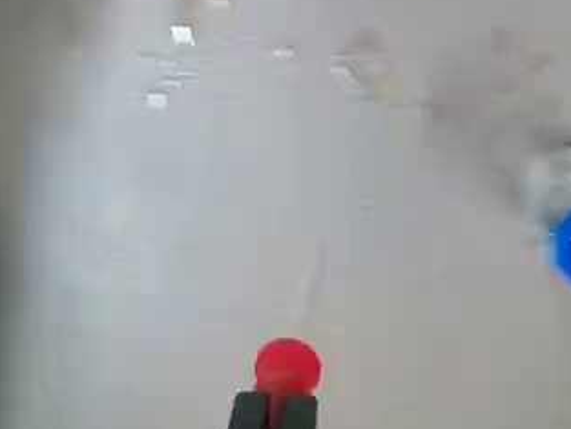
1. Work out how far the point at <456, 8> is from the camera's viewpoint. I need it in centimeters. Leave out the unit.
39.6
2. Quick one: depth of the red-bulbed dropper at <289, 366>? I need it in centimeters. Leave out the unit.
17.3
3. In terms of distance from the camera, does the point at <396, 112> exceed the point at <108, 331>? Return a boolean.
False
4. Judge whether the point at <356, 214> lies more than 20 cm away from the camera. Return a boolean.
True
